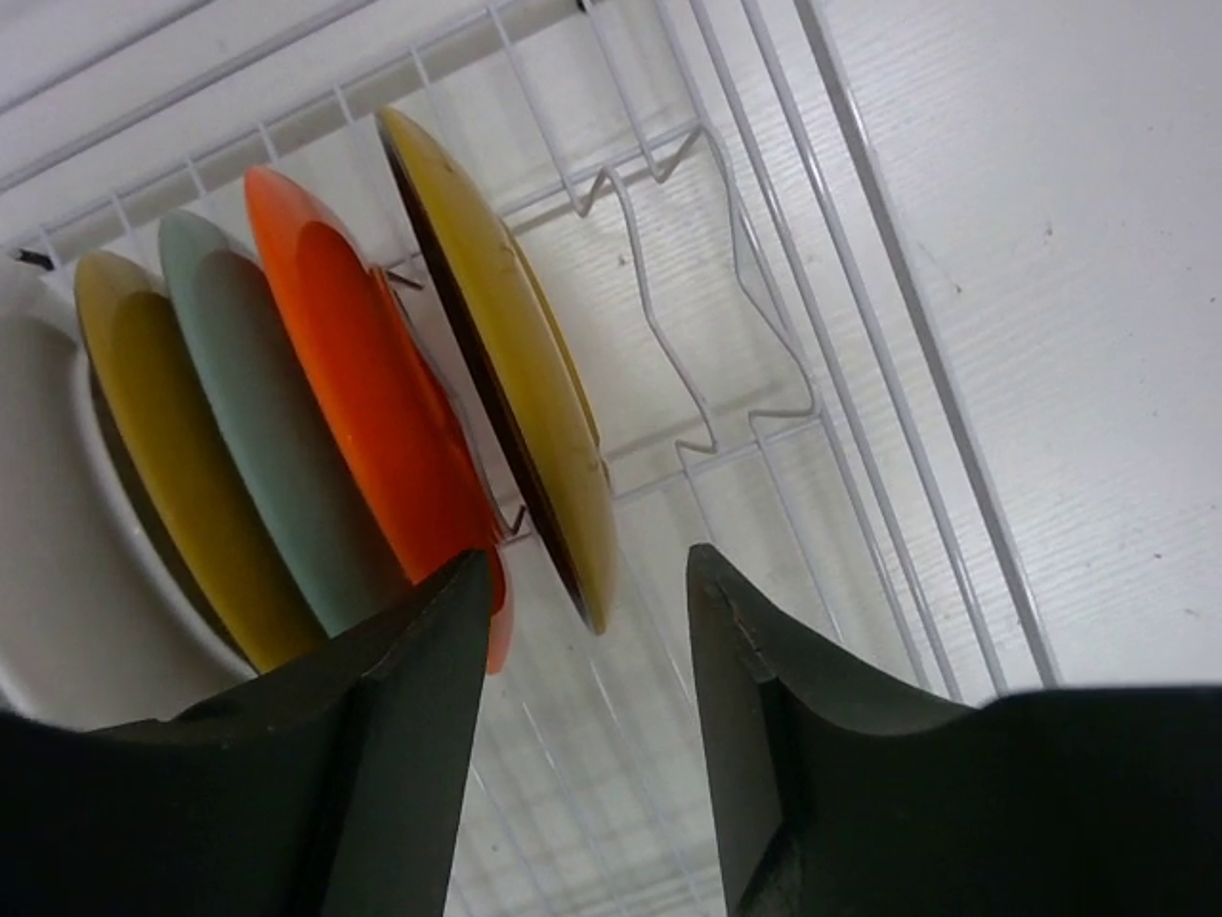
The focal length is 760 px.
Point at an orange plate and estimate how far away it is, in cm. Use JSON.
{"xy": [392, 421], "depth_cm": 15.4}
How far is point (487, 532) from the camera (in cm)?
18.0
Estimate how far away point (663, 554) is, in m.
0.30
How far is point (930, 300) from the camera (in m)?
0.28
